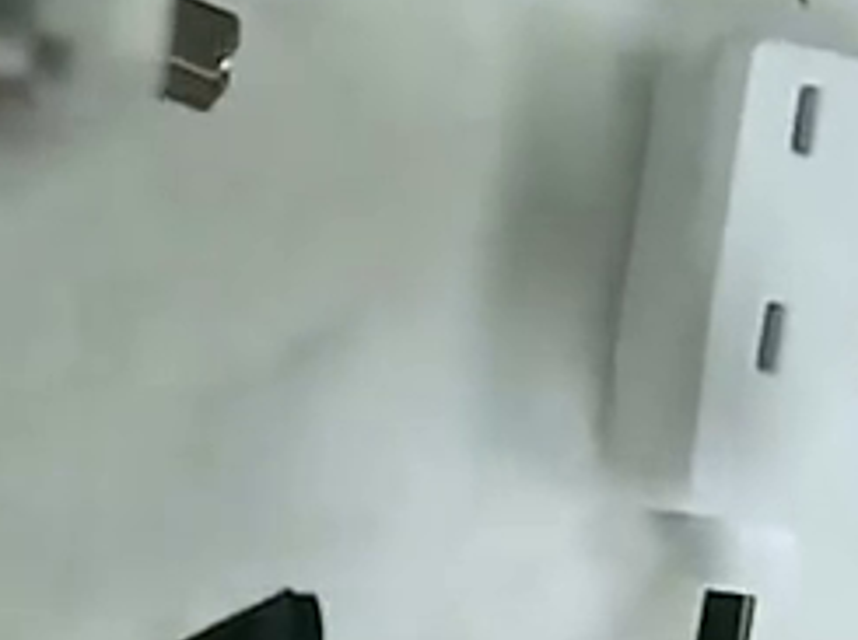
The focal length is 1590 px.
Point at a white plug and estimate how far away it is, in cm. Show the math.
Pixel: (782, 351)
Endpoints: (759, 524), (823, 49)
Span in pixels = √((823 − 759)² + (524 − 49)²) = 479 px
Real span ≈ 4.6 cm
Depth = focal length × real span ÷ span in pixels = 1590 × 4.6 ÷ 479 = 15.3 cm
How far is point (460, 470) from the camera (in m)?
0.16
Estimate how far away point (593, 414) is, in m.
0.17
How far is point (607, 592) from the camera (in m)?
0.17
